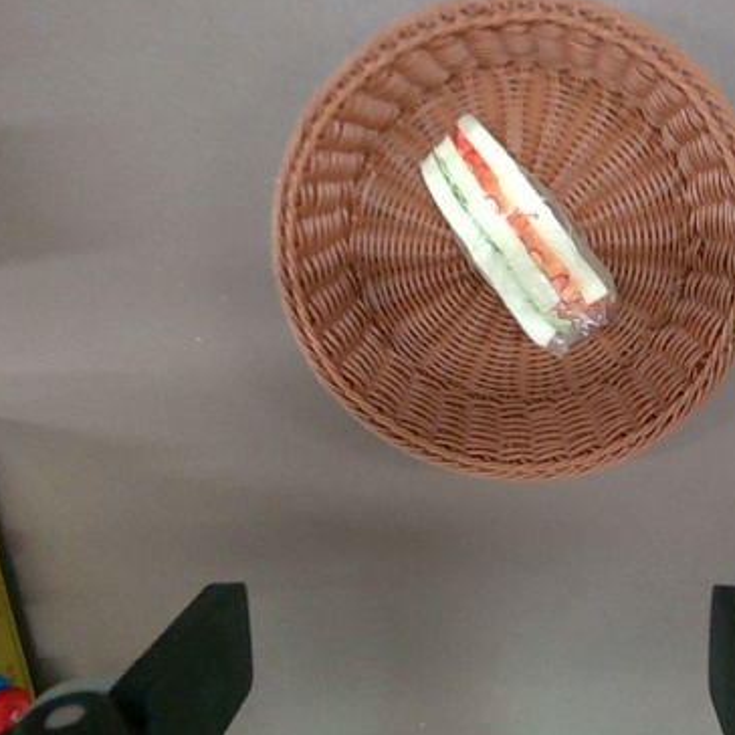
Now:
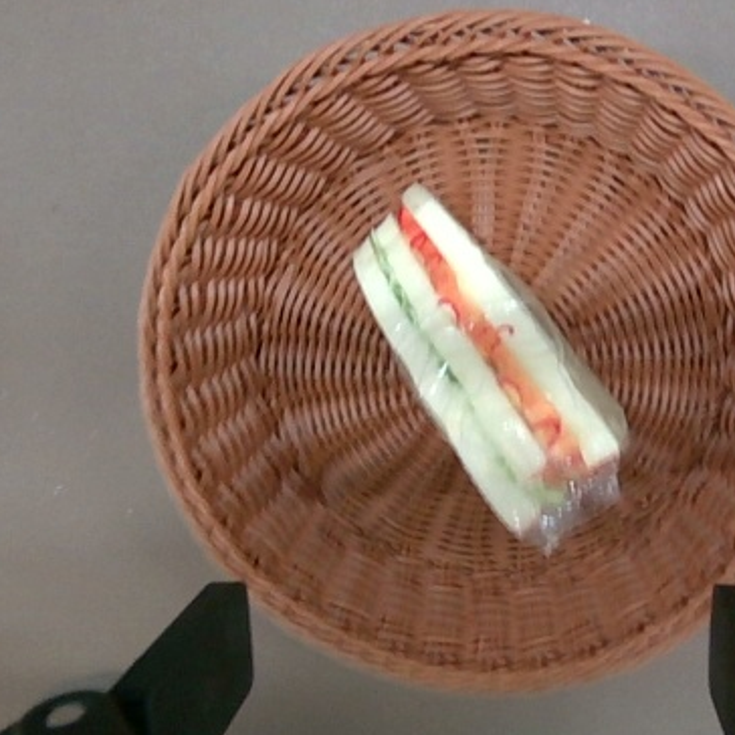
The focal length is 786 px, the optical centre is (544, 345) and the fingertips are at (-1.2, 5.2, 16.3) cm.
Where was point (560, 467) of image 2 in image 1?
[568, 303]
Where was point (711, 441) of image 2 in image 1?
[678, 305]
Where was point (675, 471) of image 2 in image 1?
[651, 328]
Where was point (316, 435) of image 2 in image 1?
[390, 297]
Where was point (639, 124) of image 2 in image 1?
[627, 71]
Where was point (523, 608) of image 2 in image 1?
[539, 427]
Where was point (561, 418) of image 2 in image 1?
[569, 272]
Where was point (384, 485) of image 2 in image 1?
[438, 337]
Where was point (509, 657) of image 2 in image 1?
[529, 457]
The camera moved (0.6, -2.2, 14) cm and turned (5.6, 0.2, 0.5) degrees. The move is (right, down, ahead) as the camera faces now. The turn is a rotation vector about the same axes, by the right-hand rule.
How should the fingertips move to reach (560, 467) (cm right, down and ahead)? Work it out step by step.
In image 1: (568, 303)
Lens distortion: small
Corrected for the turn = (568, 303) rotated by (-5.6, -0.2, -0.5) degrees = (565, 380)
Disparity in y = 380 − 467 = -87 px
Pixels from centre = 380 − 345 = 35 px
Depth = (focal length × move down − pixels from centre × move ahead) ÷ disparity = (786 × (-2.2) − 35 × 14) ÷ (-87) = (-1729.2 − 490) ÷ (-87) = -2219.2 ÷ (-87) = 25.5 cm
Right of the camera = (x − centre x) × depth ÷ focal length = (560 − 544) × 25.5 ÷ 786 = 0.5 cm
Down from the camera = (y − centre y) × depth ÷ focal length = (467 − 345) × 25.5 ÷ 786 = 4.0 cm
From the fingertips = (right, down, depth) − fingertips = (0.5, 4.0, 25.5) − (-1.2, 5.2, 16.3) = (1.7, -1.2, 9.2) cm
Is that point where the fingertips would close? no
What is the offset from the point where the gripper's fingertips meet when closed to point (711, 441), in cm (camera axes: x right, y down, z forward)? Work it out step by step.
In image 1: (678, 305)
Lens distortion: small
Corrected for the turn = (678, 305) rotated by (-5.6, -0.2, -0.5) degrees = (675, 381)
Disparity in y = 381 − 441 = -60 px
Pixels from centre = 381 − 345 = 36 px
Depth = (focal length × move down − pixels from centre × move ahead) ÷ disparity = (786 × (-2.2) − 36 × 14) ÷ (-60) = (-1729.2 − 504) ÷ (-60) = -2233.2 ÷ (-60) = 37.2 cm
Right of the camera = (x − centre x) × depth ÷ focal length = (711 − 544) × 37.2 ÷ 786 = 7.9 cm
Down from the camera = (y − centre y) × depth ÷ focal length = (441 − 345) × 37.2 ÷ 786 = 4.5 cm
From the fingertips = (right, down, depth) − fingertips = (7.9, 4.5, 37.2) − (-1.2, 5.2, 16.3) = (9.1, -0.7, 20.9) cm
Is that point where the fingertips would close? no
